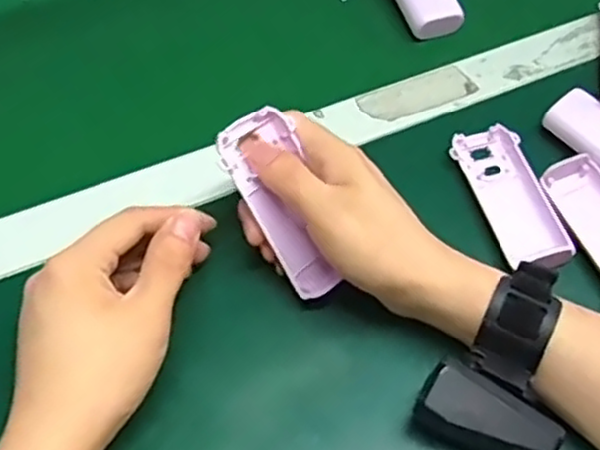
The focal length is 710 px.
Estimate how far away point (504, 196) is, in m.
0.465
